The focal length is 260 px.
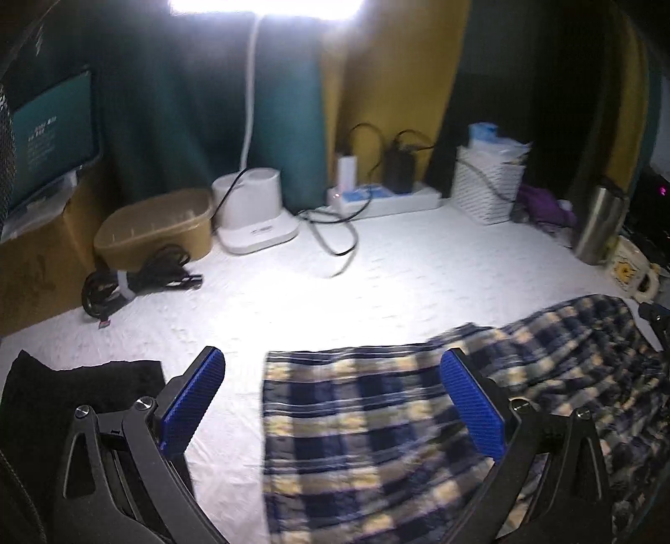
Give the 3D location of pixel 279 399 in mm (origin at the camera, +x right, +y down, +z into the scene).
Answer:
(-37, 87, 163)

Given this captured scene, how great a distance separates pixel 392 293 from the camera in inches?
10.06

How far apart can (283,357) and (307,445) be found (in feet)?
0.238

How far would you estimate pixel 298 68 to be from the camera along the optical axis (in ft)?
0.659

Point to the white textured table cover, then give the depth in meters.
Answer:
(377, 272), 0.281 meters

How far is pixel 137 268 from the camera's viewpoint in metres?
0.229

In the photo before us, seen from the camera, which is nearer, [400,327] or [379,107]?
[400,327]

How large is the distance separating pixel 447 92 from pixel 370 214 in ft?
0.802

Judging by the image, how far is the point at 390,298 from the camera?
251mm

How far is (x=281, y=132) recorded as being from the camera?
10.73 inches

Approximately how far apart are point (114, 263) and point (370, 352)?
0.936ft

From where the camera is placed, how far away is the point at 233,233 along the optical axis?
307mm

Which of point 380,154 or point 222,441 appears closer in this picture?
point 222,441

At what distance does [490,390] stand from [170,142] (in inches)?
15.12

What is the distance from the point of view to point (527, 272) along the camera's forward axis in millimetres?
289

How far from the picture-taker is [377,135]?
353mm

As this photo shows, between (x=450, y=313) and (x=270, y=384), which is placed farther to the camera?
(x=450, y=313)

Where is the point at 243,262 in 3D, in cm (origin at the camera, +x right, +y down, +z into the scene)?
(-10.2, -1.5, 28.2)
